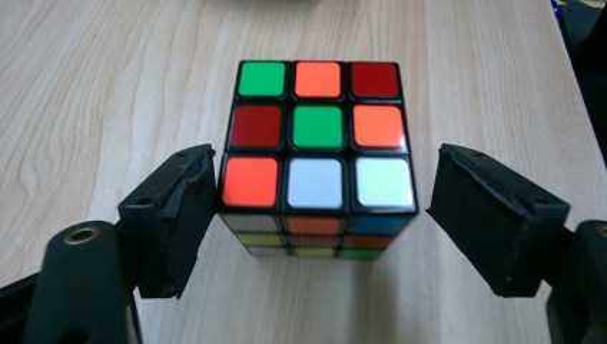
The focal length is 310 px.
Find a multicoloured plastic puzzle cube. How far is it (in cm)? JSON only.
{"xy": [317, 189], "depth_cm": 7.8}
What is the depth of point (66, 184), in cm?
15.1
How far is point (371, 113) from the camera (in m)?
0.09
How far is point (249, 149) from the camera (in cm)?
8.3
